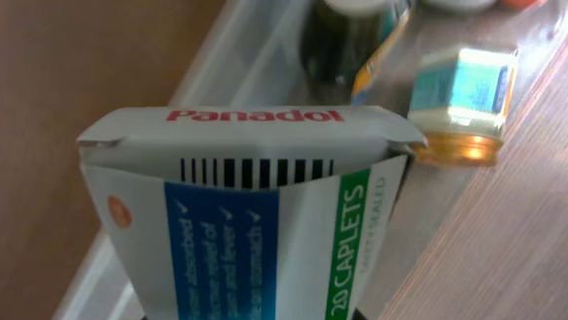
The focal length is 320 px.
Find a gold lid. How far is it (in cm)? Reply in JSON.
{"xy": [455, 148], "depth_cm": 14.1}
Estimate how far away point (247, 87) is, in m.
0.204
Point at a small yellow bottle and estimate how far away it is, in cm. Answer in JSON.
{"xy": [465, 78], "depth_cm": 13.9}
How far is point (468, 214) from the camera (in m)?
0.177
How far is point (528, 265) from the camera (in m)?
0.171
